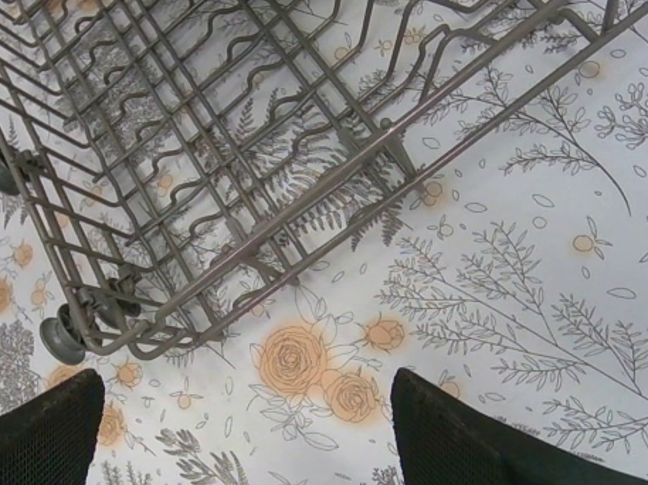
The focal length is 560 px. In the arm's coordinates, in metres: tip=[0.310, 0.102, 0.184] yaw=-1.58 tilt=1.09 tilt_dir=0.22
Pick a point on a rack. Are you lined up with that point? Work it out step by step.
Rack: at (219, 132)
Going straight down, the gripper lands at: (380, 393)
Offset right in the picture ≈ -0.098 m
Offset up in the picture ≈ 0.171 m
Picture right, in the arm's axes = (cos(yaw), sin(yaw)) = (cos(-1.58), sin(-1.58)) = (-0.009, -1.000)
Picture up, in the arm's axes = (-sin(yaw), cos(yaw)) = (1.000, -0.009)
Move = offset right * picture right + offset up * picture up = -0.098 * (-0.009, -1.000) + 0.171 * (1.000, -0.009) = (0.172, 0.096) m
New position = tip + move = (0.310, 0.102) + (0.172, 0.096) = (0.482, 0.198) m
Distance to move = sqrt(0.172^2 + 0.096^2) = 0.197 m
Lined up (within 0.02 m)? 0.197 >= 0.02, so no
